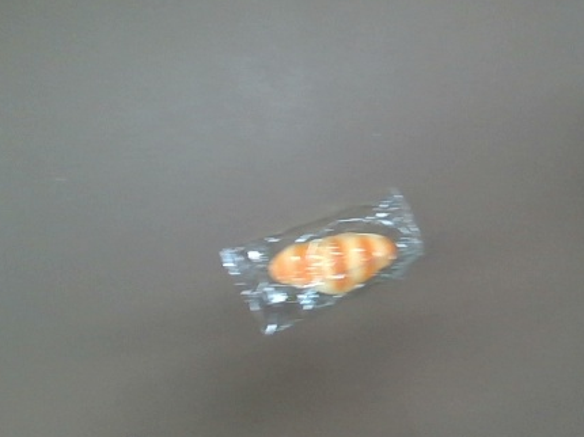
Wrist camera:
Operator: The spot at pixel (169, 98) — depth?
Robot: 56.0 centimeters
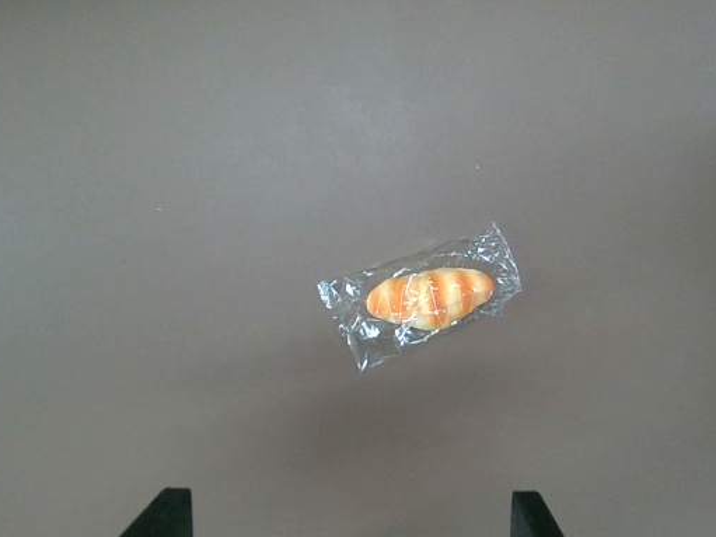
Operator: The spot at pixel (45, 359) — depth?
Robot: 59.2 centimeters
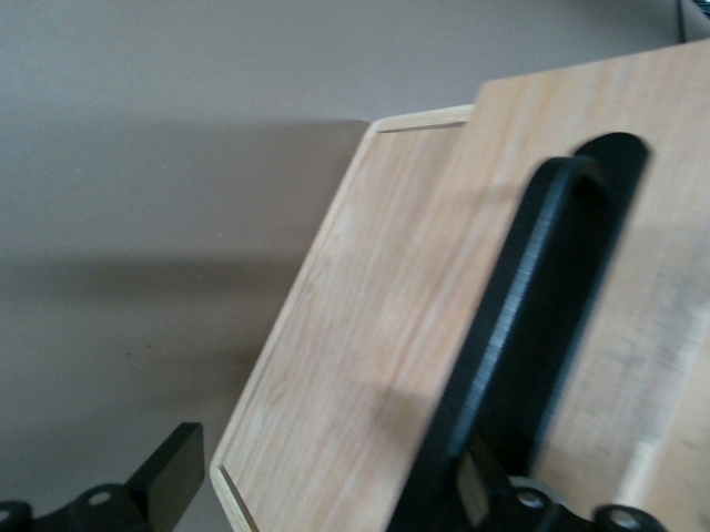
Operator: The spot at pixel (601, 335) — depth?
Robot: 13.8 centimeters
